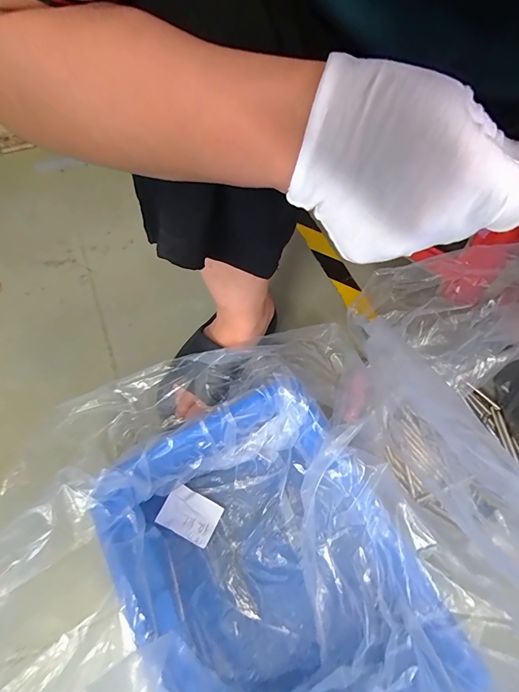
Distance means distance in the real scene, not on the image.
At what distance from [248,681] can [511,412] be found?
0.479 meters

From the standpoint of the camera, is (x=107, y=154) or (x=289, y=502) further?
(x=289, y=502)

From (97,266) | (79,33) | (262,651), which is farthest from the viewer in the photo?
(97,266)

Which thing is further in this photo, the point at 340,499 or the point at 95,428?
the point at 95,428

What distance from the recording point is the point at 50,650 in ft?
0.827

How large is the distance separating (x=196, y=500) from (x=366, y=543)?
0.728 ft

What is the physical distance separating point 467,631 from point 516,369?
33.9 centimetres

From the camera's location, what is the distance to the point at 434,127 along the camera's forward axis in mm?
146

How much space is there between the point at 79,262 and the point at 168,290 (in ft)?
0.587

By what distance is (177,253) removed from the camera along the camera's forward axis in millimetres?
270

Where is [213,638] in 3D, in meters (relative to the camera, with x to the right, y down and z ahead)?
(-0.053, 0.336, 0.403)

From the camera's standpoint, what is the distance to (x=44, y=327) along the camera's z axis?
58.6cm

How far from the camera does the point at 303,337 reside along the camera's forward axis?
51.8 cm

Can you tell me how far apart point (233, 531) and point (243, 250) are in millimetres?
356

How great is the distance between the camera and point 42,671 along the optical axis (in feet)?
0.802

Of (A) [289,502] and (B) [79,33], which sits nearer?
(B) [79,33]

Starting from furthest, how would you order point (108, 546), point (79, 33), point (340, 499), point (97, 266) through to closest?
point (97, 266), point (340, 499), point (108, 546), point (79, 33)

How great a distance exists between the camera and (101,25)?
0.178 meters

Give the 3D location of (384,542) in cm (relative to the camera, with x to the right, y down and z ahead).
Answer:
(12.3, 19.3, 34.3)

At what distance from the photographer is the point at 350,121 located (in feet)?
0.514

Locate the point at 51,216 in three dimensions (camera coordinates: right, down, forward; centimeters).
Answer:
(-43.0, -26.6, 72.3)

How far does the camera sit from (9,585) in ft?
0.914

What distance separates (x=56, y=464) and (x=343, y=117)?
0.467m
